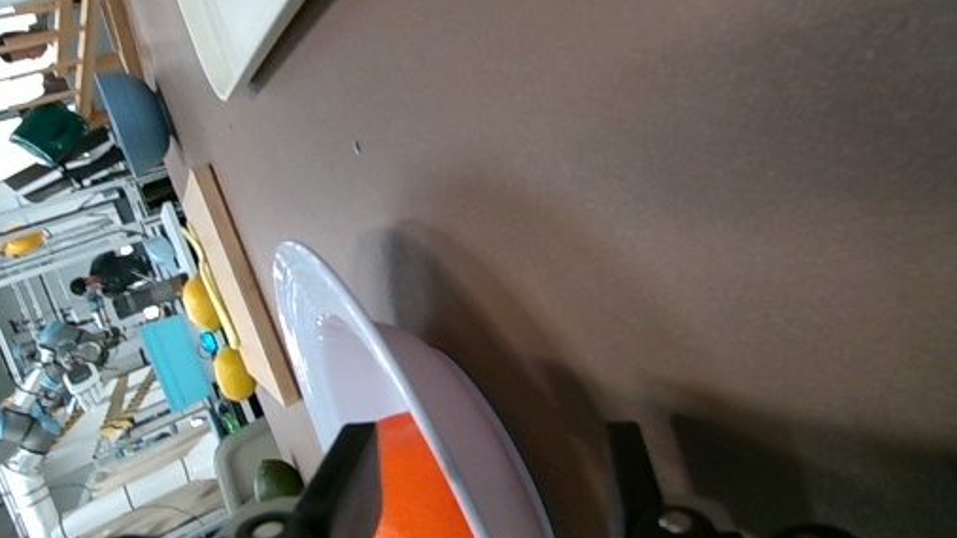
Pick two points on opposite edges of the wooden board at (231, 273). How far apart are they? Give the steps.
Physical size: about 23.8 cm
Edges: (191, 172), (284, 403)
Size in pixels = sqrt((284 - 191)^2 + (403 - 172)^2) = 249 px
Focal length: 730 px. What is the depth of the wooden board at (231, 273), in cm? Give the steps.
Depth = focal length * physical size / size in pixels = 730 * 23.8 / 249 = 69.8 cm
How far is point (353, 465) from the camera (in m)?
0.14
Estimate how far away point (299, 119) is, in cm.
33.2
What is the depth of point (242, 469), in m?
1.63
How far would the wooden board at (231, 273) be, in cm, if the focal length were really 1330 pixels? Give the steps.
Depth = focal length * physical size / size in pixels = 1330 * 23.8 / 249 = 127.1 cm
